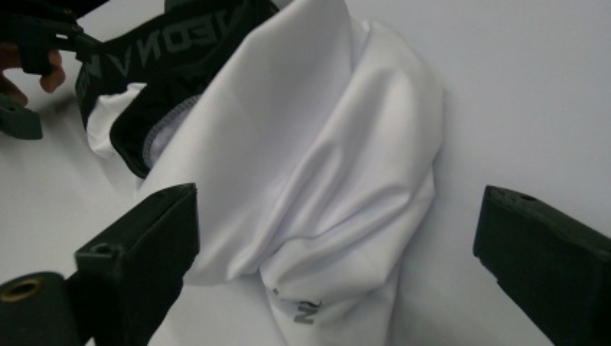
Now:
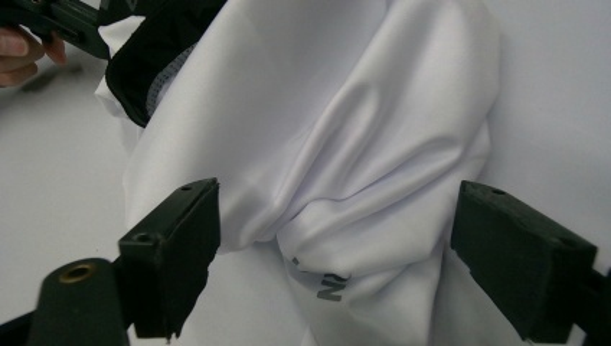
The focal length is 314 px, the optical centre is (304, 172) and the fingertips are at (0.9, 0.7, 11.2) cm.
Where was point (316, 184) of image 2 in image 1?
[292, 225]
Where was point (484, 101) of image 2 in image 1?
[429, 153]
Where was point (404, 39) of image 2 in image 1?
[362, 104]
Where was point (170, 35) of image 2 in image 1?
[165, 96]
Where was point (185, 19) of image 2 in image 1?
[178, 84]
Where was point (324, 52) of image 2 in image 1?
[297, 115]
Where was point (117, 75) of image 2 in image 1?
[119, 133]
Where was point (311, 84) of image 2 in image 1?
[287, 141]
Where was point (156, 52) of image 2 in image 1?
[152, 110]
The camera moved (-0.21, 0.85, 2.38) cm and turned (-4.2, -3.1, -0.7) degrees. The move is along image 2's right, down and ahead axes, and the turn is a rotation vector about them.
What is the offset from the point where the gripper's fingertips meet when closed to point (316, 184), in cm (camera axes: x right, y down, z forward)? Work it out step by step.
Same point in image 1: (292, 225)
Lens distortion: small
Corrected for the turn = (292, 225) rotated by (4.2, 3.1, 0.7) degrees = (309, 201)
Parallax in y = 201 - 184 = 17 px
Pixels from centre = 201 - 172 = 29 px
Depth = (focal length × move down - pixels from centre × move ahead) / parallax = (314 × 0.85 - 29 × 2.38) / 17 = (266.9 - 69.02) / 17 = 197.88 / 17 = 11.6 cm
Right of the camera = (x - centre x) × depth / focal length = (316 - 304) × 11.6 / 314 = 0.4 cm
Down from the camera = (y - centre y) × depth / focal length = (184 - 172) × 11.6 / 314 = 0.4 cm
Offset = (right, down, depth) - fingertips = (0.4, 0.4, 11.6) - (0.9, 0.7, 11.2) = (-0.5, -0.3, 0.4) cm
Is that point where the fingertips would close? yes
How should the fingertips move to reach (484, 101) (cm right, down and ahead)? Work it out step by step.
Same point in image 1: (429, 153)
Lens distortion: small
Corrected for the turn = (429, 153) rotated by (4.2, 3.1, 0.7) degrees = (450, 131)
Parallax in x = 450 - 484 = -34 px
Pixels from centre = 450 - 304 = 146 px
Depth = (focal length × move right - pixels from centre × move ahead) / parallax = (314 × (-0.21) - 146 × 2.38) / (-34) = (-65.94 - 347.48) / (-34) = -413.42 / (-34) = 12.2 cm
Right of the camera = (x - centre x) × depth / focal length = (484 - 304) × 12.2 / 314 = 7.0 cm
Down from the camera = (y - centre y) × depth / focal length = (101 - 172) × 12.2 / 314 = -2.8 cm
Offset = (right, down, depth) - fingertips = (7.0, -2.8, 12.2) - (0.9, 0.7, 11.2) = (6.1, -3.5, 1.0) cm
Is that point where the fingertips would close? no
